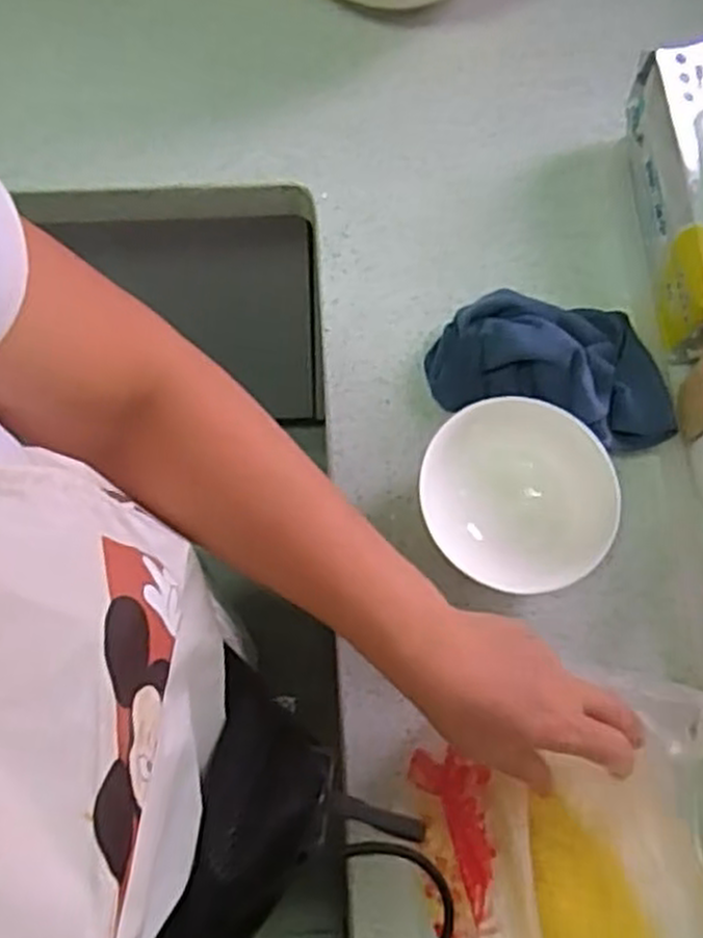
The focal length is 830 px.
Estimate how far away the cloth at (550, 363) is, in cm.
59.9
